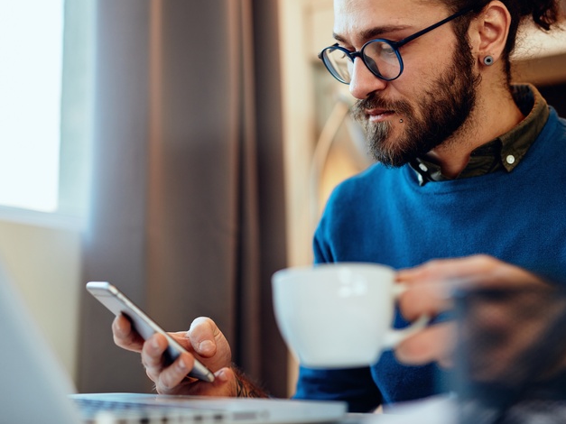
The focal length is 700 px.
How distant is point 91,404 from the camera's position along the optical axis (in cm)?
62

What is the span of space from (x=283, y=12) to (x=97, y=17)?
0.83 metres

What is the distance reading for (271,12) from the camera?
2.05 metres

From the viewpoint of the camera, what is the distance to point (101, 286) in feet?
2.10

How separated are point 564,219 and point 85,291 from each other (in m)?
0.98

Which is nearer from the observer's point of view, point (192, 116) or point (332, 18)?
point (192, 116)

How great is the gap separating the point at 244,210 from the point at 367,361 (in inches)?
55.4

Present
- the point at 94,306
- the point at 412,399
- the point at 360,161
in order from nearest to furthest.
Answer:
the point at 412,399, the point at 94,306, the point at 360,161

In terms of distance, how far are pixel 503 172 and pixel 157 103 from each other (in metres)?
0.84

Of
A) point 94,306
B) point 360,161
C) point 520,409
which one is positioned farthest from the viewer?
point 360,161

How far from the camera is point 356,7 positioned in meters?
1.13

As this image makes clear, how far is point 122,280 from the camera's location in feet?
4.99

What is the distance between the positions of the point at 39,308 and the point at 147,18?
0.69m

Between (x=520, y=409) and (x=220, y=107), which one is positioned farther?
(x=220, y=107)

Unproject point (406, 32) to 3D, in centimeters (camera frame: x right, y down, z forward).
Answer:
(20, -29, 112)

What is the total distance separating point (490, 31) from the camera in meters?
1.21

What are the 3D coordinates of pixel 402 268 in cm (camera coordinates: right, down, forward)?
(20, 9, 117)

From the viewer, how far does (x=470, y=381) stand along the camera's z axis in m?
0.41

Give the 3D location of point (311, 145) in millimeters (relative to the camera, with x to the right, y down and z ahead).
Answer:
(98, -225, 2377)

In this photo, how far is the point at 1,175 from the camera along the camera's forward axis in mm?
1495

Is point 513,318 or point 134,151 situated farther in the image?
point 134,151

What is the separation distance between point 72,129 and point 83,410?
119cm

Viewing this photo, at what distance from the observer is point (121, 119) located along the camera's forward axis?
155cm
